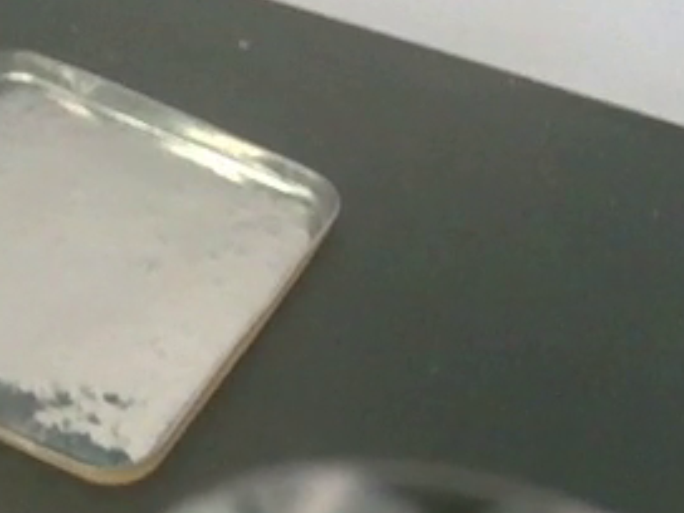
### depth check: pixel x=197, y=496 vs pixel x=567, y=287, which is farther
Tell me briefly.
Pixel x=567, y=287, I'd say.

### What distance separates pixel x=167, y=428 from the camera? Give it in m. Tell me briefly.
Close to 0.384 meters.

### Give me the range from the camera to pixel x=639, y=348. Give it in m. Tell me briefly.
I'd estimate 0.453 meters.

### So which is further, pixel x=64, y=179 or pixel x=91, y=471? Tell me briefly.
Pixel x=64, y=179 is further.

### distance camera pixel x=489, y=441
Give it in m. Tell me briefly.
It's about 0.407 meters away.

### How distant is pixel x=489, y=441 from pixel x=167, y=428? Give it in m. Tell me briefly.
They're about 0.120 meters apart.

